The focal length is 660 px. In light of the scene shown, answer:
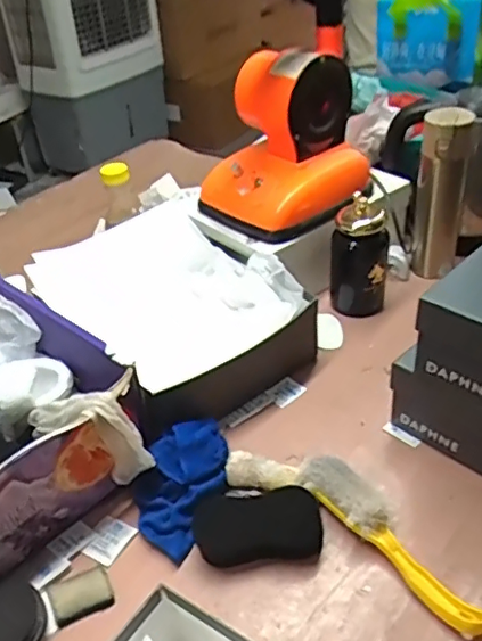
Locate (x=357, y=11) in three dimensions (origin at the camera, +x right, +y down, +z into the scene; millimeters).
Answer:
(305, -812, 1811)

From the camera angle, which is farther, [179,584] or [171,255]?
[171,255]

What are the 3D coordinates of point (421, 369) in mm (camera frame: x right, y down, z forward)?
(185, 51, 685)

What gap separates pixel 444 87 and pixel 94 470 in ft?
2.86

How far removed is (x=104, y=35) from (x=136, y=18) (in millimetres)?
150

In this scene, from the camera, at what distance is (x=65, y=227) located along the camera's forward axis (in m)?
1.33

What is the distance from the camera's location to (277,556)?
64.7 cm

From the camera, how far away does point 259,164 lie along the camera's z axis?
2.989 feet

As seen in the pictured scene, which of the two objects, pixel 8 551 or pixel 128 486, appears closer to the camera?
pixel 8 551

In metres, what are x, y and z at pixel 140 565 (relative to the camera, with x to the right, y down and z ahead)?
(-0.100, 0.245, 0.647)

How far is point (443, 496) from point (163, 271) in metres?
0.46

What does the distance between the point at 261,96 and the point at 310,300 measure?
0.951 feet

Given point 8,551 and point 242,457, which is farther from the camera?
point 242,457

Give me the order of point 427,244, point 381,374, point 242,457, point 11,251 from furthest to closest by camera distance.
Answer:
1. point 11,251
2. point 427,244
3. point 381,374
4. point 242,457

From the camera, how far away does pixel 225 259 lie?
0.91 meters

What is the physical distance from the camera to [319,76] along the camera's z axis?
872 mm

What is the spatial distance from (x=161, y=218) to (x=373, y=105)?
36.2 cm

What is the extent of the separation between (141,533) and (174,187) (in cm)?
61.9

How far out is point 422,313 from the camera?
64.3cm

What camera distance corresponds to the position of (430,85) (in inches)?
46.51

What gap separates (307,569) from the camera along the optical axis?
63.6 centimetres

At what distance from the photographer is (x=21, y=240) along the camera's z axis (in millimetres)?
1346

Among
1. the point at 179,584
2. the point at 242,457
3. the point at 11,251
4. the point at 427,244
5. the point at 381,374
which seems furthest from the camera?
the point at 11,251
